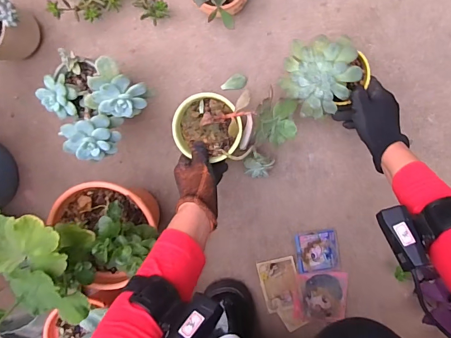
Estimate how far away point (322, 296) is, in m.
0.668
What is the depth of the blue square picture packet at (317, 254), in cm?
66.6
